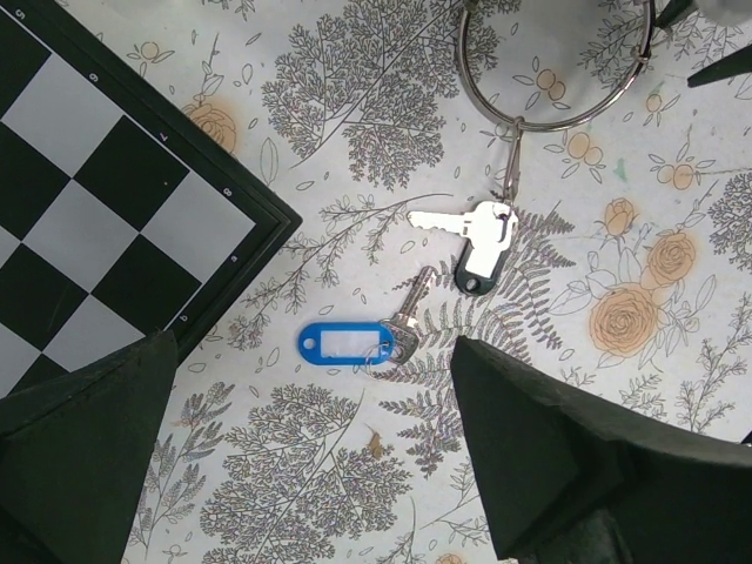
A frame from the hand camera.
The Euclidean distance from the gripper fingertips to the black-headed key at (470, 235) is 13.9 cm.
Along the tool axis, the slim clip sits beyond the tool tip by 12.7 cm.
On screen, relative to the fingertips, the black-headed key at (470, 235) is higher.
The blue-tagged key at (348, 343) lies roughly 11.1 cm from the fingertips.
